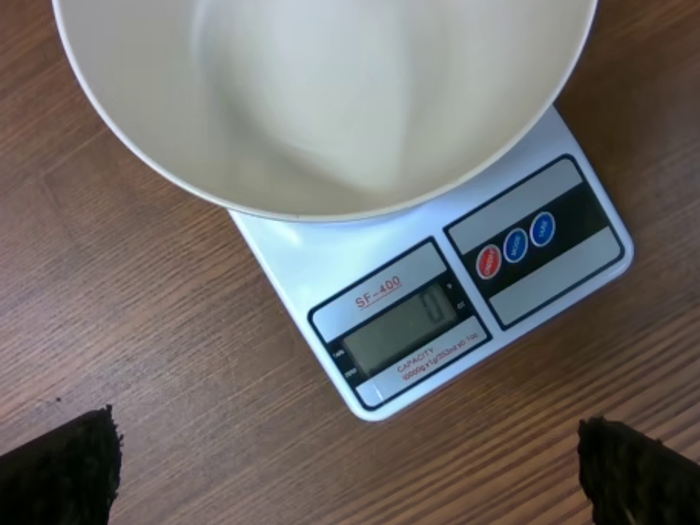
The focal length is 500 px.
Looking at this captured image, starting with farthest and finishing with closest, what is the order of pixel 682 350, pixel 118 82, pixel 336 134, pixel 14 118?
pixel 14 118
pixel 682 350
pixel 336 134
pixel 118 82

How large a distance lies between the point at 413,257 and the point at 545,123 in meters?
0.085

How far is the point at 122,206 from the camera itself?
25.8cm

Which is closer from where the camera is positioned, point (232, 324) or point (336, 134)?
point (336, 134)

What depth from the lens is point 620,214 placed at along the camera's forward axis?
244 mm

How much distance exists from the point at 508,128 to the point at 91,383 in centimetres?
23.2

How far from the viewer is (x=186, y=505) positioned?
251 millimetres

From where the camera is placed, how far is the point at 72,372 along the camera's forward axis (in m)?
0.257

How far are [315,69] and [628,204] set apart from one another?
166 mm

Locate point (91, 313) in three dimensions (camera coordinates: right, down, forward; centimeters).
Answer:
(-13.3, 2.6, 25.7)

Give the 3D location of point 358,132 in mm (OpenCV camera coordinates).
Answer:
(4, -55, 211)

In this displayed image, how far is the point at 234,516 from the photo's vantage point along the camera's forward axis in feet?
0.820

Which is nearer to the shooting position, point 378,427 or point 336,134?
point 336,134

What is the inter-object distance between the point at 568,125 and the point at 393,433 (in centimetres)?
17.8

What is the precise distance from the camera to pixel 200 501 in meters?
0.251

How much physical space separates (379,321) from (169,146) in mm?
116

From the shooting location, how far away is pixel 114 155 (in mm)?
259

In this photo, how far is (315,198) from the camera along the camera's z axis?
18.1 cm

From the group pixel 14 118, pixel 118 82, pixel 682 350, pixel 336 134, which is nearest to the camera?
pixel 118 82

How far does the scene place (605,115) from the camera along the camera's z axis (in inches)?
9.69

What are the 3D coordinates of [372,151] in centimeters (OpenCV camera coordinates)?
(0.9, -4.7, 21.0)

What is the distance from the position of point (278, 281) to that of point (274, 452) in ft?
0.292
